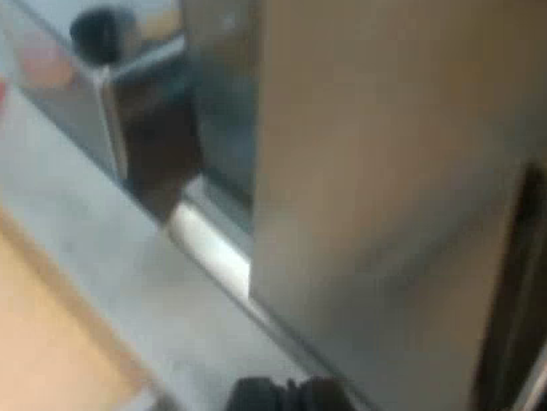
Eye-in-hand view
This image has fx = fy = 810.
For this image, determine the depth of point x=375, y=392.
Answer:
32.2 cm.
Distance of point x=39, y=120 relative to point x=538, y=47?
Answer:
32.0 cm.
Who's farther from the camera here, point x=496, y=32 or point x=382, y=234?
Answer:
Point x=382, y=234.
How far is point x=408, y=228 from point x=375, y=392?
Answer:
10.1 cm.
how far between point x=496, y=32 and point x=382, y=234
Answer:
9.1 cm.
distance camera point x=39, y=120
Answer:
43.9 cm.
